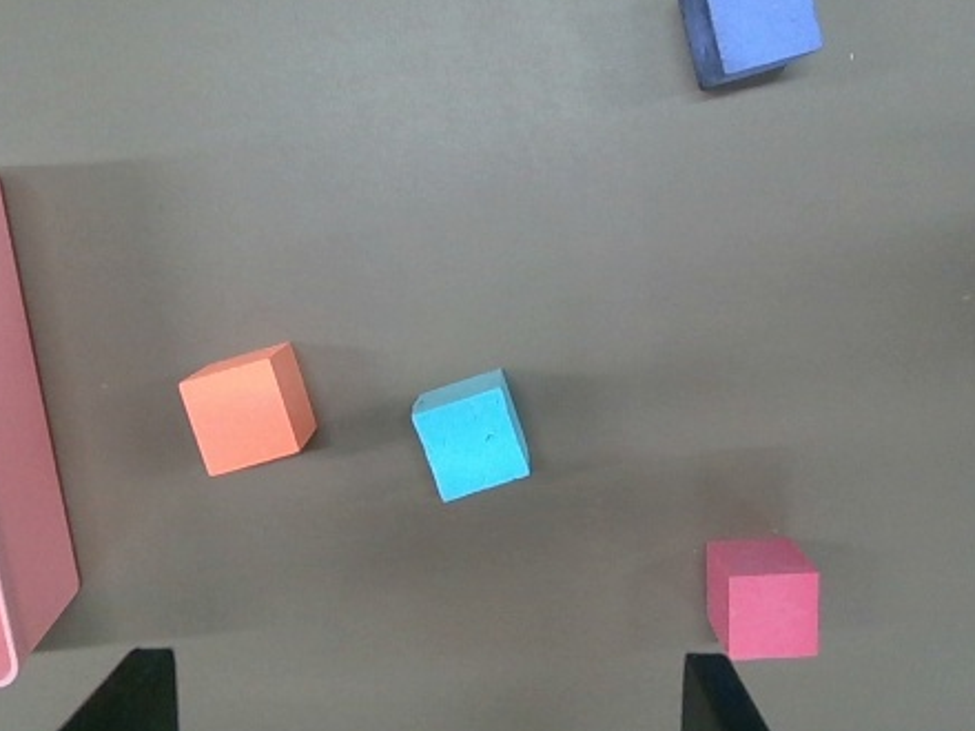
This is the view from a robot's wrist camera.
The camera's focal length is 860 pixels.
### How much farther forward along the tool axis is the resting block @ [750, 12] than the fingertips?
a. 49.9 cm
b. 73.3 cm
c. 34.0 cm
c. 34.0 cm

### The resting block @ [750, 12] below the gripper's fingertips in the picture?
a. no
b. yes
a. no

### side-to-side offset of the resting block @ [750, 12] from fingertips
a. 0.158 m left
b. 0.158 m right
b. 0.158 m right

